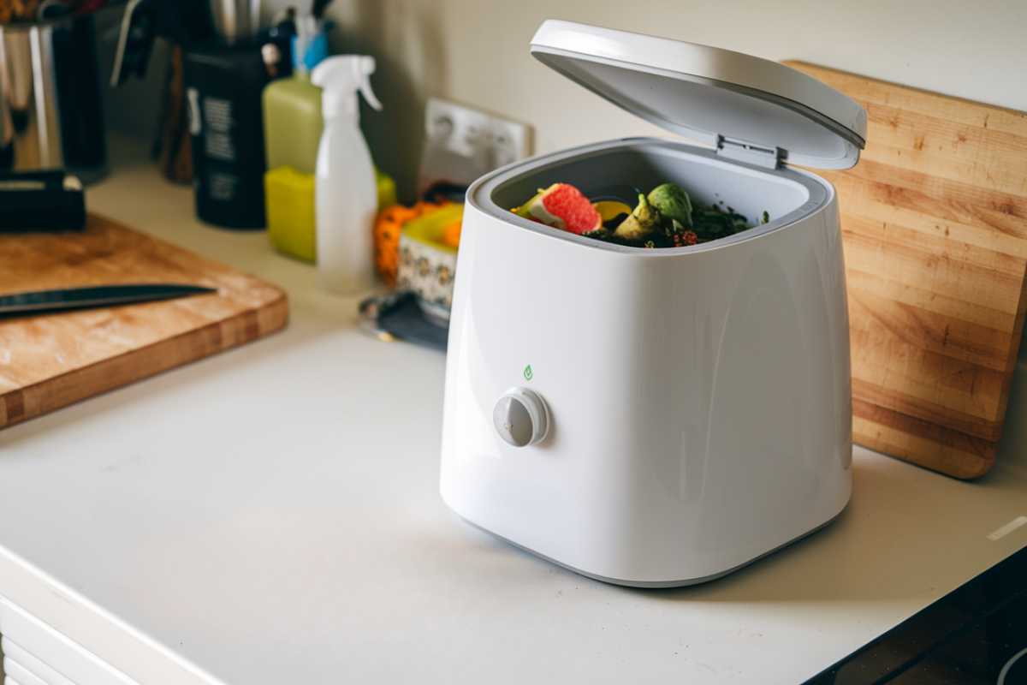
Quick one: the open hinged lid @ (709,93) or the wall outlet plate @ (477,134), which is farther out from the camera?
That's the wall outlet plate.
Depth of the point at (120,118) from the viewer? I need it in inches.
Estimated at 98.3 inches.
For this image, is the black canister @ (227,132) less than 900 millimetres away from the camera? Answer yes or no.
no
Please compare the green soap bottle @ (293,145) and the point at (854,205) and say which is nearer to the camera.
It's the point at (854,205).
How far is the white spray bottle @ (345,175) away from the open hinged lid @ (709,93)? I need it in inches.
Approximately 20.3 inches.
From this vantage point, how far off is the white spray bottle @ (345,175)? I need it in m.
2.001 metres, roughly.
